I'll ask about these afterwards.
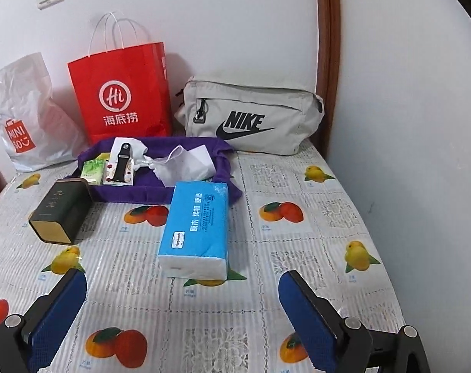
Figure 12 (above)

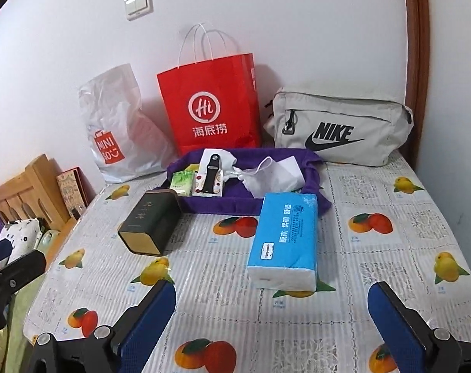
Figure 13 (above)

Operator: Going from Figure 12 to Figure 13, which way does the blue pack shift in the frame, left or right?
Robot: Right
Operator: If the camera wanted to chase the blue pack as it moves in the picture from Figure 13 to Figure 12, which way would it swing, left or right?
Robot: Left
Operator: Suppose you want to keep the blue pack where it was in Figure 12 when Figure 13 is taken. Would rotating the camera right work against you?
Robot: No
